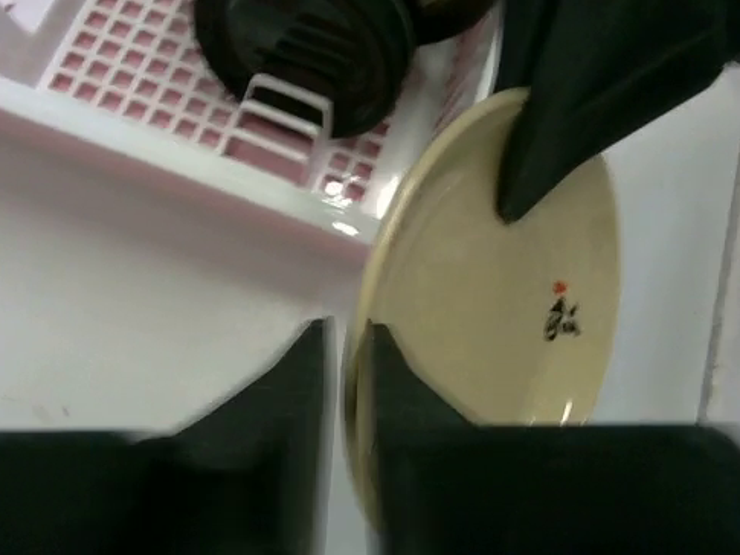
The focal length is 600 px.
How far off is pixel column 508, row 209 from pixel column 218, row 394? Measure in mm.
306
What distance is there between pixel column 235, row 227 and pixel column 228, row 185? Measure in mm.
147
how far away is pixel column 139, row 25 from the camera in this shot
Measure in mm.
470
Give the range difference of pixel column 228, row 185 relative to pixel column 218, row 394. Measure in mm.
-118
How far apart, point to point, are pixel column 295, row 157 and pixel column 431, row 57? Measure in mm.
168
